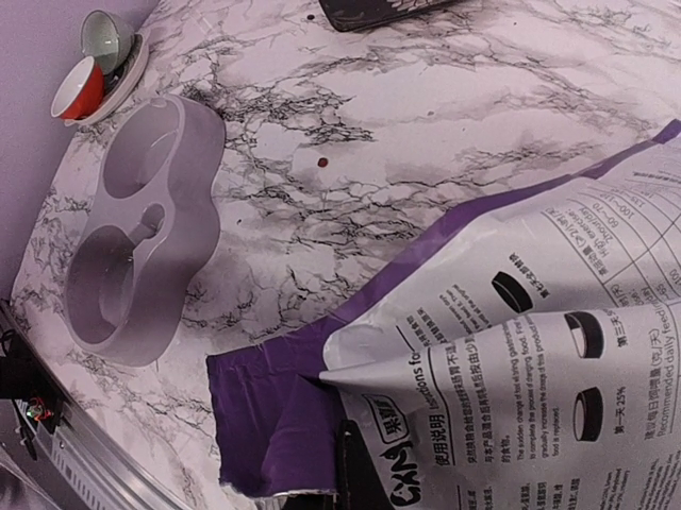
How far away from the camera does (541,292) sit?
104 millimetres

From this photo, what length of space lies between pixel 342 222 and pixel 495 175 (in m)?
0.131

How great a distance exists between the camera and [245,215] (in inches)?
13.18

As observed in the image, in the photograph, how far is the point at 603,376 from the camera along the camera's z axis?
0.076 m

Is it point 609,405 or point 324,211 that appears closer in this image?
point 609,405

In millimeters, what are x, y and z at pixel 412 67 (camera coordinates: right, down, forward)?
(78, -179, 320)

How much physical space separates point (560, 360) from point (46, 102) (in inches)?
30.00

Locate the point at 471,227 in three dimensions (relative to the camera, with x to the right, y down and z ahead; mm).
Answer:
(47, -8, 118)

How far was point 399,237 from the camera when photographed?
281 mm

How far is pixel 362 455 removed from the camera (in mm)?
76

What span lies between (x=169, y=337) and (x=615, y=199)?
353 mm

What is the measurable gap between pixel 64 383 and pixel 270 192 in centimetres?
37.3

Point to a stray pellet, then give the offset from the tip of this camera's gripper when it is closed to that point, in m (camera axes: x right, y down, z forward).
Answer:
(321, 162), offset (-0.010, -0.132, 0.227)

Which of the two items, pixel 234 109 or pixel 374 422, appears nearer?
pixel 374 422

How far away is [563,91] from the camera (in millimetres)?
264

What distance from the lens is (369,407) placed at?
0.361 ft

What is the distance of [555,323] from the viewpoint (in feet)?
0.278

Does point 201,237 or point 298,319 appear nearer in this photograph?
point 298,319
